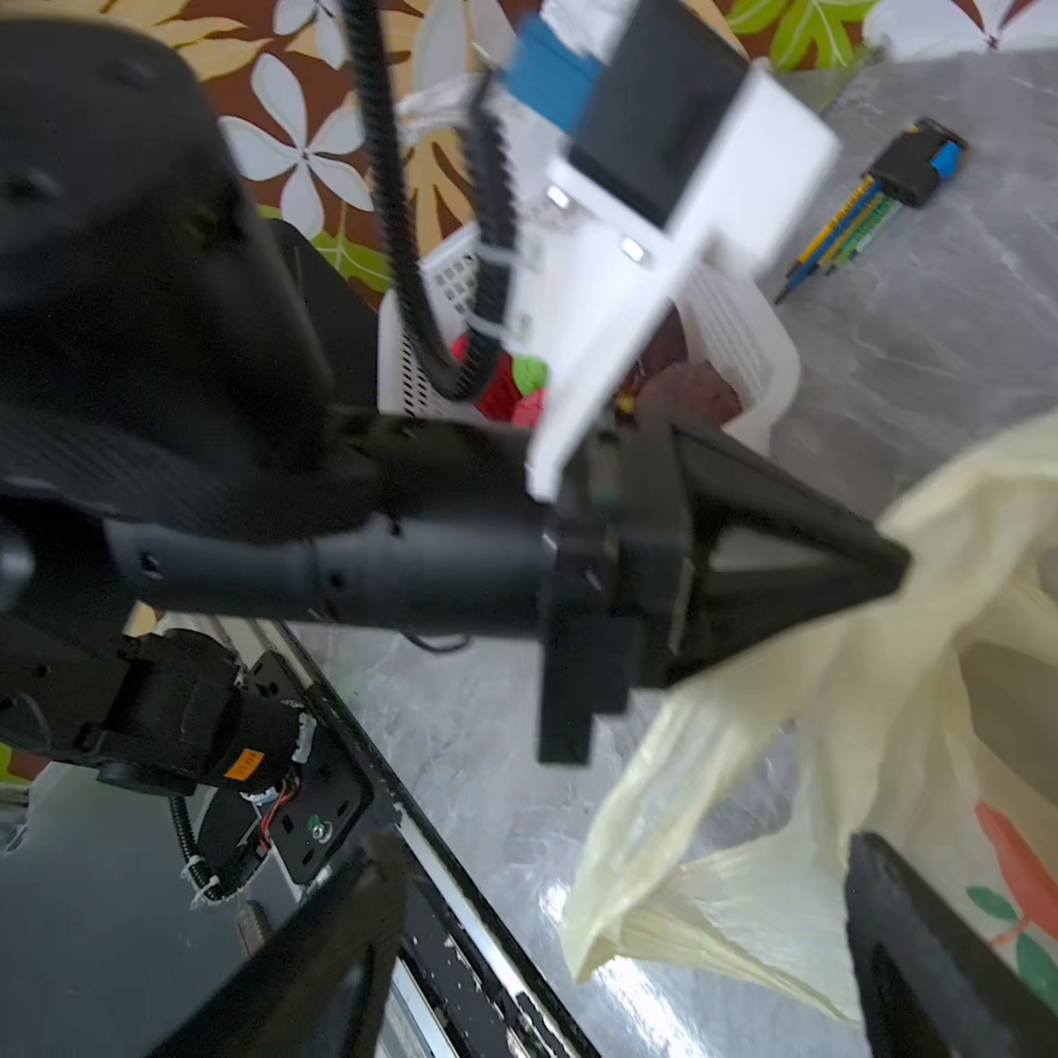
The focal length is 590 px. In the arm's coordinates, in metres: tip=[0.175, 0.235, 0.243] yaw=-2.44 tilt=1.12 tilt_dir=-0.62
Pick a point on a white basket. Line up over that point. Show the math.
White basket: pixel (736, 336)
Going straight down, the gripper lands at: (846, 930)
Offset right in the image ≈ 0.005 m (measured in the arm's xy plane; from this camera angle, the point appears left of the landing spot)
Offset up in the image ≈ 0.281 m
Image right, in the arm's axes = (cos(yaw), sin(yaw)) = (cos(-2.44), sin(-2.44)) = (-0.764, -0.645)
Image up, in the arm's axes = (-sin(yaw), cos(yaw)) = (0.645, -0.764)
Move = offset right · image right + offset up · image up = 0.005 · (-0.764, -0.645) + 0.281 · (0.645, -0.764) = (0.177, -0.218) m
Goal = tip + move = (0.175, 0.235) + (0.177, -0.218) = (0.352, 0.017) m
Distance to move = √(0.177² + (-0.218)²) = 0.281 m
Already lined up (within 0.02 m)? 0.281 ≥ 0.02, so no
